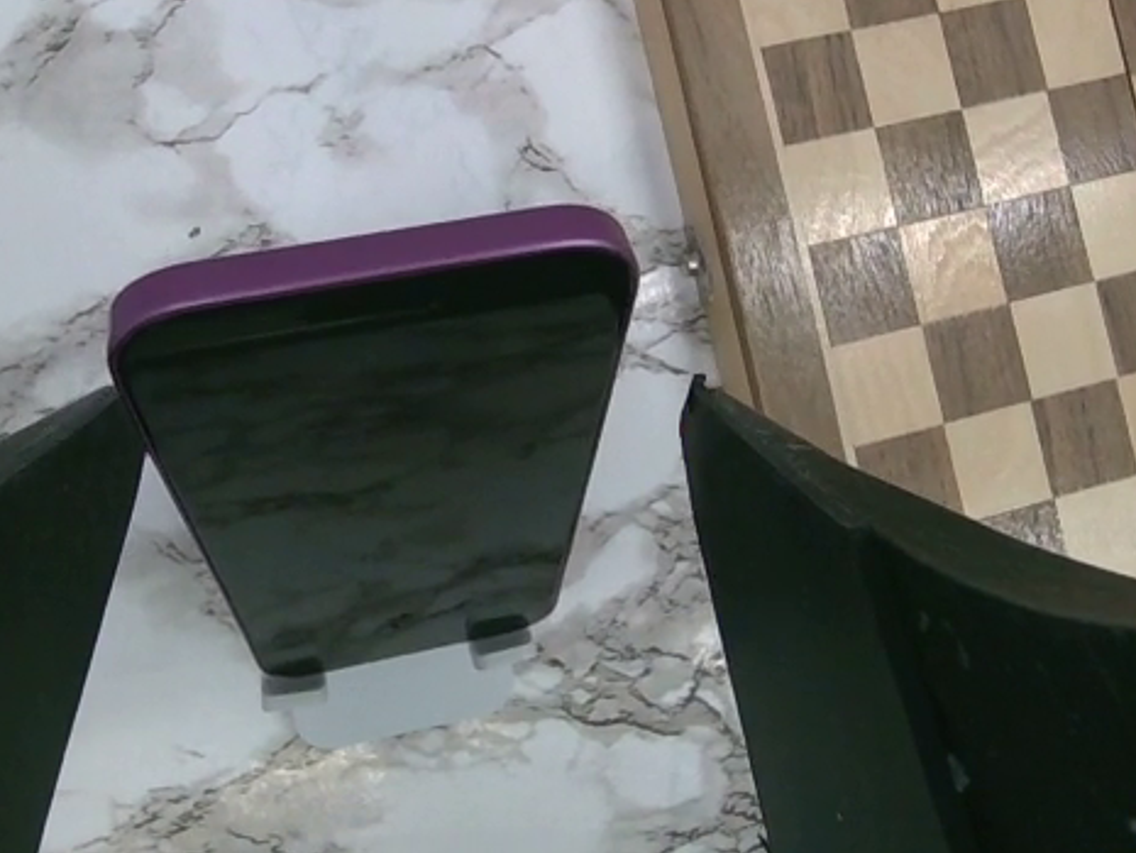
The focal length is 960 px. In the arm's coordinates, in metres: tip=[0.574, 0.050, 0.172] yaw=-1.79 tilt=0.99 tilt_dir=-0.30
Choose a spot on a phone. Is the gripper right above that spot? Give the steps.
Phone: at (372, 414)
Going straight down, the gripper lands at: (410, 413)
Error right in the image ≈ -0.006 m
Error up in the image ≈ 0.000 m
Image right, in the arm's axes = (cos(yaw), sin(yaw)) = (cos(-1.79), sin(-1.79)) = (-0.217, -0.976)
Image up, in the arm's axes = (-sin(yaw), cos(yaw)) = (0.976, -0.217)
Move = error right · image right + error up · image up = -0.006 · (-0.217, -0.976) + 0.000 · (0.976, -0.217) = (0.001, 0.006) m
Target = tip + move = (0.574, 0.050) + (0.001, 0.006) = (0.575, 0.056) m
Distance to move = √(0.001² + 0.006²) = 0.006 m
Lined up (within 0.02 m)? 0.006 < 0.02, so yes
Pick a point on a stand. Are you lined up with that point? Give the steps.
Stand: at (387, 697)
Going straight down, the gripper lands at: (410, 413)
Error right in the image ≈ 0.005 m (measured in the arm's xy plane; from this camera angle, the point appears left of the landing spot)
Error up in the image ≈ -0.085 m
Image right, in the arm's axes = (cos(yaw), sin(yaw)) = (cos(-1.79), sin(-1.79)) = (-0.217, -0.976)
Image up, in the arm's axes = (-sin(yaw), cos(yaw)) = (0.976, -0.217)
Move = error right · image right + error up · image up = 0.005 · (-0.217, -0.976) + (-0.085) · (0.976, -0.217) = (-0.084, 0.014) m
Target = tip + move = (0.574, 0.050) + (-0.084, 0.014) = (0.490, 0.064) m
Distance to move = √((-0.084)² + 0.014²) = 0.085 m
Lined up (within 0.02 m)? 0.085 ≥ 0.02, so no
